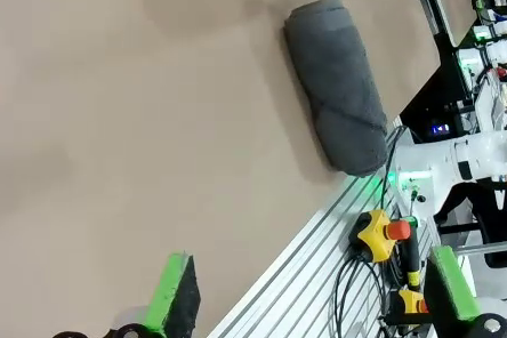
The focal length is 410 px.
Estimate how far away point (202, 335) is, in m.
0.30
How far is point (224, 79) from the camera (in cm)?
37.8
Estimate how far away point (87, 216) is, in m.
0.25
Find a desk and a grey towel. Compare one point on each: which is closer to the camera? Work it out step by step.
Desk: at (90, 118), depth ≈ 26.1 cm
Grey towel: at (337, 83), depth ≈ 44.4 cm
Depths: 26.1 < 44.4
Closer: desk
